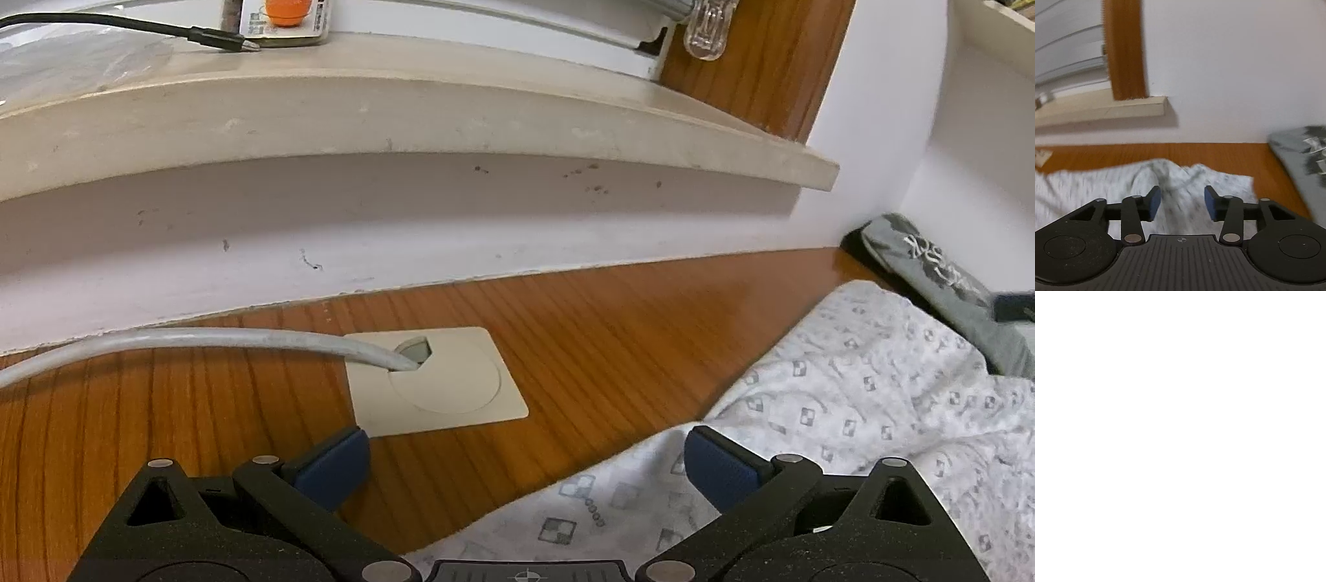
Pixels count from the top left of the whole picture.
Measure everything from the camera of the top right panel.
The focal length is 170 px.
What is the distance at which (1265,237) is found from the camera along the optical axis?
2.12 inches

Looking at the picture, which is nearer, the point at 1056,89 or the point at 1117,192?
the point at 1117,192

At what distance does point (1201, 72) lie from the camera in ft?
0.99

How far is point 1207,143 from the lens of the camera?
0.38m

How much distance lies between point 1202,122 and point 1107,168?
0.22m

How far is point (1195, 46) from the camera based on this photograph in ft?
0.90

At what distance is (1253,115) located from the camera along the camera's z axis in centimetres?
35.3

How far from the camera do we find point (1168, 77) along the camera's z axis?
0.31m

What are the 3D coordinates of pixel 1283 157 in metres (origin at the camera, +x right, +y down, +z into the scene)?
(0.205, 0.023, 0.293)

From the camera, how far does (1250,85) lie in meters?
0.31

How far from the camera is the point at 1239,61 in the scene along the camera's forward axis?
28.7 centimetres

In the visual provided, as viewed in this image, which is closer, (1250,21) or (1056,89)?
(1250,21)

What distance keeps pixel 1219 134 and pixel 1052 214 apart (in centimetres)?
37.8

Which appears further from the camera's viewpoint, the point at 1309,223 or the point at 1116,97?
the point at 1116,97

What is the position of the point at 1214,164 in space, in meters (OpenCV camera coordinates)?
(0.065, 0.036, 0.322)

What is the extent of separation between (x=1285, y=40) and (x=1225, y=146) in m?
0.28

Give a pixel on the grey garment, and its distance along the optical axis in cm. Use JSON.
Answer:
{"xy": [1322, 161], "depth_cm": 24.1}

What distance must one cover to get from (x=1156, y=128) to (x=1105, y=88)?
0.20m
